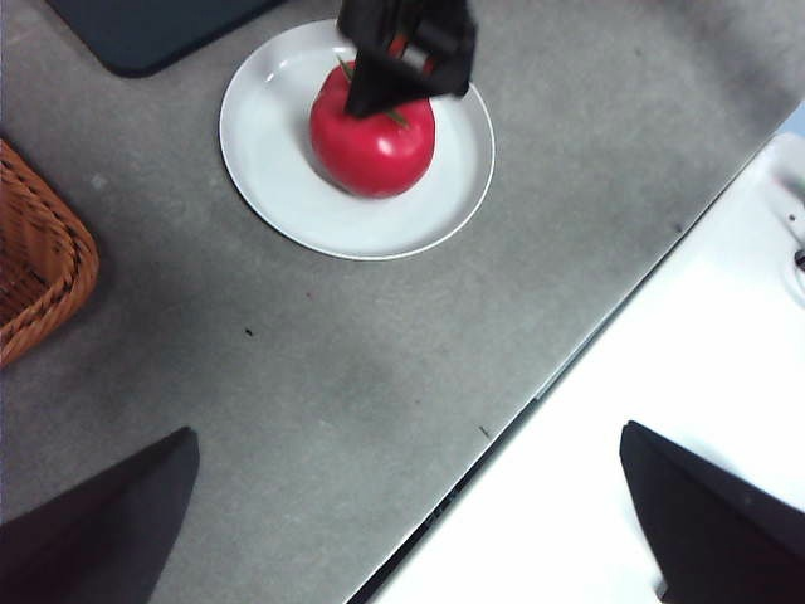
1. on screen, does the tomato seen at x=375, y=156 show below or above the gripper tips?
above
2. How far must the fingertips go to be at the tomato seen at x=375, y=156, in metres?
0.249m
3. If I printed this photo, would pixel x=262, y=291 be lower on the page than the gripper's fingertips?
no
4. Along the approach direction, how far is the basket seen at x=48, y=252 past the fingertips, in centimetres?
18.7cm
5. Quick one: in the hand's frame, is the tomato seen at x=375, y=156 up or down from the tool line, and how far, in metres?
up by 0.033m
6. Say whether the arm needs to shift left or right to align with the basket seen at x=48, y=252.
left
